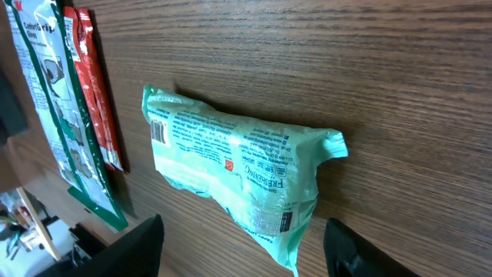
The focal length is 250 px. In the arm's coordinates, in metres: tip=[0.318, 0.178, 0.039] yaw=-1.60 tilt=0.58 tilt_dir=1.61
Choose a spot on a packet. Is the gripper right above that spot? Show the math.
Packet: at (243, 160)
Spot straight below the gripper: (264, 204)
Offset right in the picture ~ -0.013 m
Offset up in the picture ~ 0.017 m
Picture right, in the arm's axes = (cos(yaw), sin(yaw)) = (cos(-1.60), sin(-1.60)) = (-0.029, -1.000)
Picture up, in the arm's axes = (-sin(yaw), cos(yaw)) = (1.000, -0.029)
Move = offset right * picture right + offset up * picture up = -0.013 * (-0.029, -1.000) + 0.017 * (1.000, -0.029) = (0.017, 0.013) m
New position = tip + move = (0.318, 0.178) + (0.017, 0.013) = (0.335, 0.191) m
Length of the move = sqrt(0.017**2 + 0.013**2) = 0.021 m
Lined up (within 0.02 m)? 0.021 >= 0.02, so no
